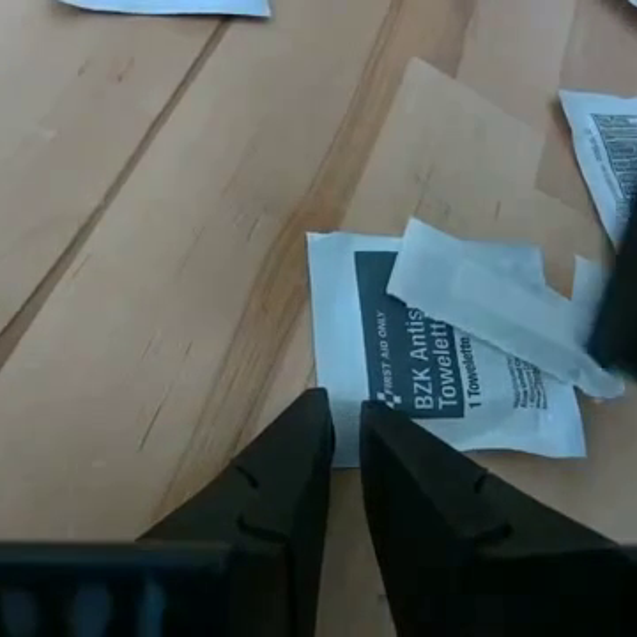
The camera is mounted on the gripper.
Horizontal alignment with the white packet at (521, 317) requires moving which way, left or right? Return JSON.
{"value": "right"}
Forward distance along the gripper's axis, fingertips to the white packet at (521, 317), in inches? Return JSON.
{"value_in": 0.5}
